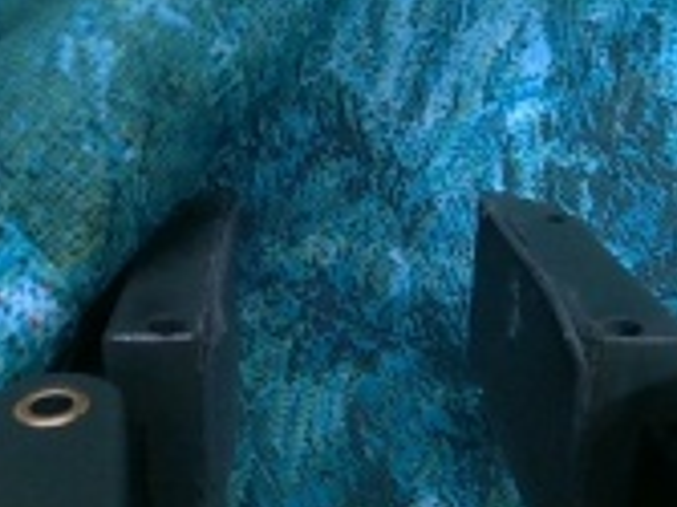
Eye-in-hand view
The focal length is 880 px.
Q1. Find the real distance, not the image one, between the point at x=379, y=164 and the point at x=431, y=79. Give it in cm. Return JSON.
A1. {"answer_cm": 1.5}

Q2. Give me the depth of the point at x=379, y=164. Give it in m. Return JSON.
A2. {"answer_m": 0.106}

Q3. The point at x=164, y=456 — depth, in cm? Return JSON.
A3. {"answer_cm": 7.3}

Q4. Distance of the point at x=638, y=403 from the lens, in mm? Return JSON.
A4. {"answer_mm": 74}

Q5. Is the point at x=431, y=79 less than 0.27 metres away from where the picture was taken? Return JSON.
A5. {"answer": true}

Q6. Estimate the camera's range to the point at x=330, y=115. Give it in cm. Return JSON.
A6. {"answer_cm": 10.8}

